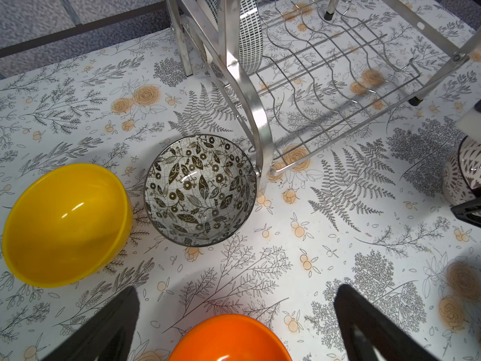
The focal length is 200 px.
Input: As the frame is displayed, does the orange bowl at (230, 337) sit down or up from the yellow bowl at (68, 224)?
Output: down
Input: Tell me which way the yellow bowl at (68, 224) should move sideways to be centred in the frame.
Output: right
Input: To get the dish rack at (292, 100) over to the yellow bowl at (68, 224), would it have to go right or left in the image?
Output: left
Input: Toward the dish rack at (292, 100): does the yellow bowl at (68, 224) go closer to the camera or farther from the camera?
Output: farther
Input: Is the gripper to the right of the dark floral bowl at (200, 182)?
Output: yep
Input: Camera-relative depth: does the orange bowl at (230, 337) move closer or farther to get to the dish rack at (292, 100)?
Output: farther
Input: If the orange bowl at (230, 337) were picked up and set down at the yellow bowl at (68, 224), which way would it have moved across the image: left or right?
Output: left
